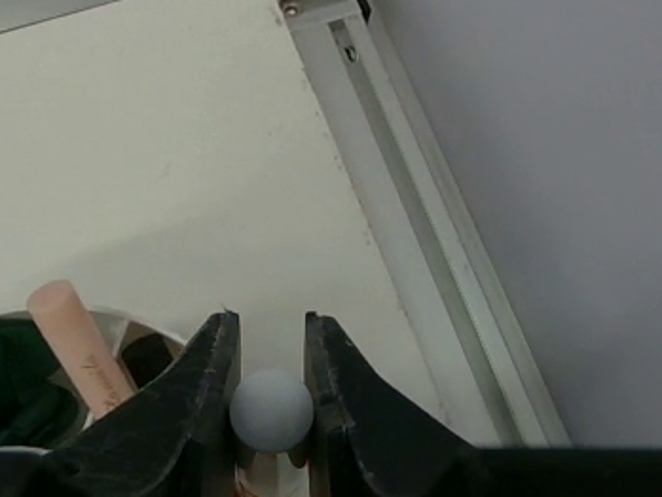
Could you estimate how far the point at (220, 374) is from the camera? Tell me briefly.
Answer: Estimated at 4.2 in.
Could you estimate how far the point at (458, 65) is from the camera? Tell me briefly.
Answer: Estimated at 13.8 in.
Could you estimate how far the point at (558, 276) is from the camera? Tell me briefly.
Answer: Estimated at 12.7 in.
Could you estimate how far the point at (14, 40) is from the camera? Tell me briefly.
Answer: Estimated at 13.7 in.
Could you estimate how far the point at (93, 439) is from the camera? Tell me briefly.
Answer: Estimated at 3.3 in.
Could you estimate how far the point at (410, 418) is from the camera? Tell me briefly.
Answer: Estimated at 3.6 in.
